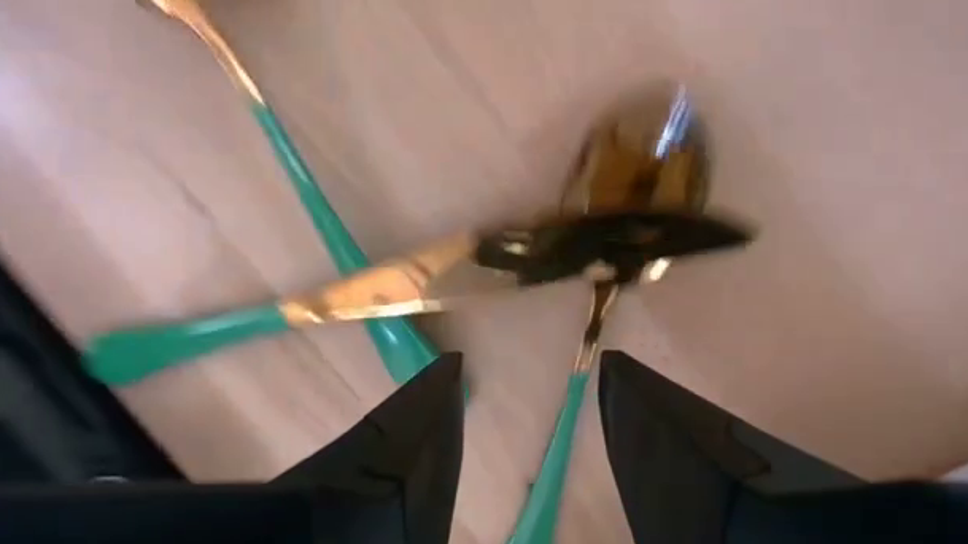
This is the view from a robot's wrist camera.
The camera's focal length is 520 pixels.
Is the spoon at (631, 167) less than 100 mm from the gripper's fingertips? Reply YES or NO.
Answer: YES
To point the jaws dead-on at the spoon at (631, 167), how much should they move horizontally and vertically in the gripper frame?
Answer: 0.023 m right / 0.039 m up
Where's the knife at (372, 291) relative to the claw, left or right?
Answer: left
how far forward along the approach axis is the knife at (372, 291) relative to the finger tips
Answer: 0.044 m
